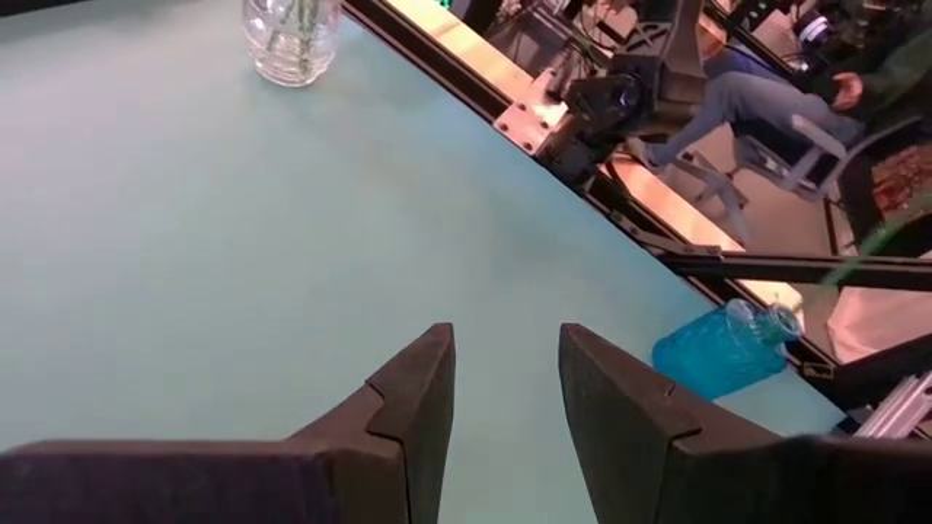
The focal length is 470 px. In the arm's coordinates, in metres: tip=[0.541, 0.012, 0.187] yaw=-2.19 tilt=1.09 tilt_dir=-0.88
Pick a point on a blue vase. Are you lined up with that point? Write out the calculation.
Blue vase: pixel (721, 347)
Spot straight below the gripper: (329, 511)
Gap right in the picture ≈ 0.267 m
Gap up in the picture ≈ 0.128 m
Picture right, in the arm's axes = (cos(yaw), sin(yaw)) = (cos(-2.19), sin(-2.19)) = (-0.580, -0.814)
Picture up, in the arm's axes = (-sin(yaw), cos(yaw)) = (0.814, -0.580)
Move = gap right * picture right + gap up * picture up = 0.267 * (-0.580, -0.814) + 0.128 * (0.814, -0.580) = (-0.051, -0.292) m
Target = tip + move = (0.541, 0.012) + (-0.051, -0.292) = (0.490, -0.280) m
Distance to move = sqrt((-0.051)^2 + (-0.292)^2) = 0.296 m
Lined up (within 0.02 m)? 0.296 >= 0.02, so no
